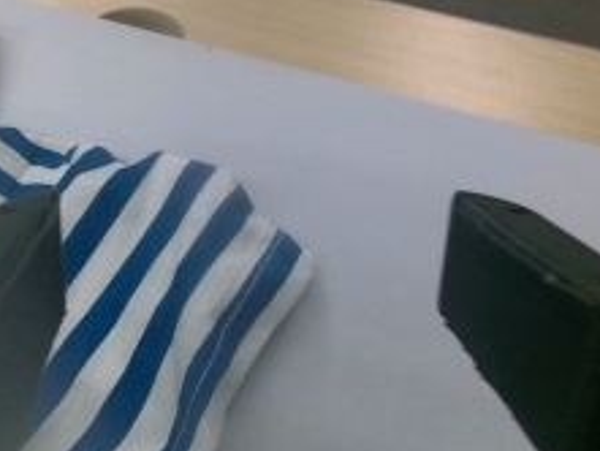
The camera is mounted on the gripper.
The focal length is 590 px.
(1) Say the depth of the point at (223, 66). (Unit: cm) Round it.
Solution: 24
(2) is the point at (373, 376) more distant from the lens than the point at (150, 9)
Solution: no
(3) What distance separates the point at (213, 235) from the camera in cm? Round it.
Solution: 17
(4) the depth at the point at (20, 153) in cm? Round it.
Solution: 18
